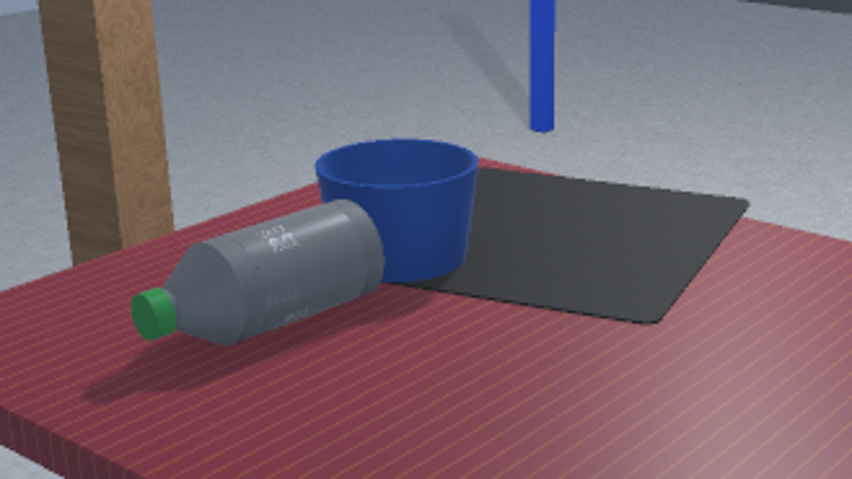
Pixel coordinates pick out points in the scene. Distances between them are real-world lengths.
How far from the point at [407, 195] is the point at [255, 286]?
approximately 5.4 in
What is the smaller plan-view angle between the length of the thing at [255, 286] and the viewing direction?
approximately 48°
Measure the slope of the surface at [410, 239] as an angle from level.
approximately 82°
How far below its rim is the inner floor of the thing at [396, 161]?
approximately 2.8 in
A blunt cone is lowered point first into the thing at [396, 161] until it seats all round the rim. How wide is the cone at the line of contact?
approximately 4.3 in
